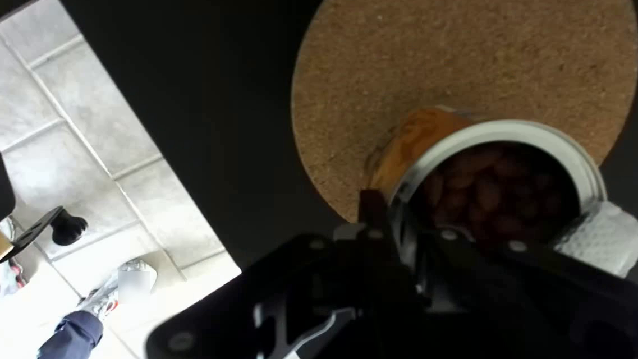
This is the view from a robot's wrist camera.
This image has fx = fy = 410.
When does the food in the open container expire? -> The photo doesn't show an expiry date, so I can't tell.
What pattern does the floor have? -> The floor has a grid of light tiles separated by pale grout lines.
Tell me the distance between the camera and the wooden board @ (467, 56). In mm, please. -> 208 millimetres
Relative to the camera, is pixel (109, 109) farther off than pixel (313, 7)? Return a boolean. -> True
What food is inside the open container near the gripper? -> Beans
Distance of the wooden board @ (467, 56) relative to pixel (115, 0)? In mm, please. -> 177 millimetres
